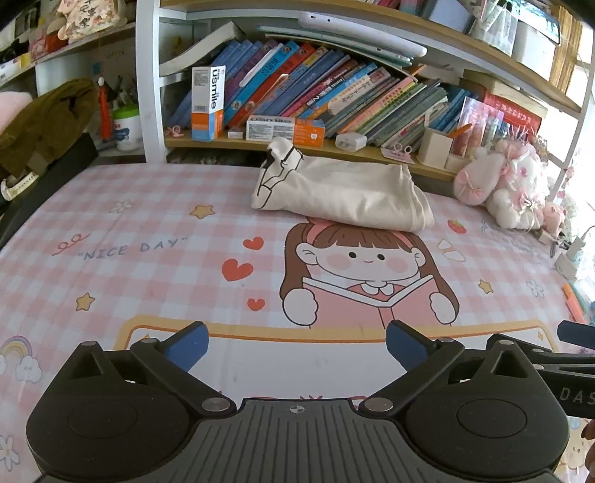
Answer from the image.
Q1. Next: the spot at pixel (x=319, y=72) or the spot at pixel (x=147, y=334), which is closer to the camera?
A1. the spot at pixel (x=147, y=334)

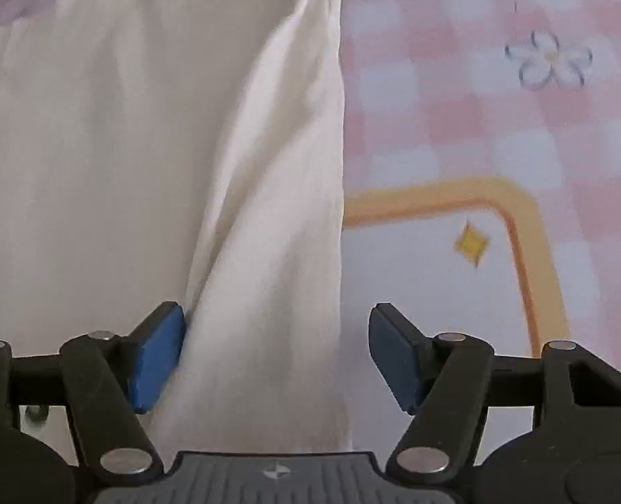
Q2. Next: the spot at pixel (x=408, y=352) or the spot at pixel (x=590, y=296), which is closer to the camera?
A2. the spot at pixel (x=408, y=352)

